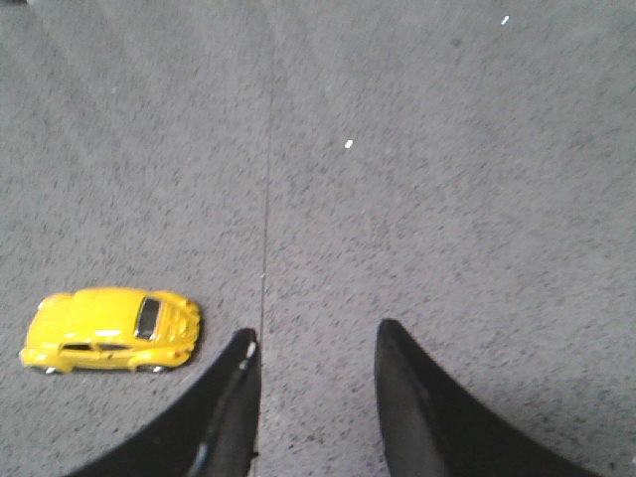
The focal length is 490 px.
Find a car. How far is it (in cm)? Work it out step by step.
Location: (93, 328)
Edge pixels: (27, 331), (198, 328)
Apparent span = sqrt((198 - 27)^2 + (331 - 328)^2) = 171 px
True span: about 10.0 cm
Distance = focal length * true span / apparent span = 490 * 10.0 / 171 = 28.7 cm
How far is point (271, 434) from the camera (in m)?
0.27
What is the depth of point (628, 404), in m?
0.25
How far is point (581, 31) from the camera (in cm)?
42.3
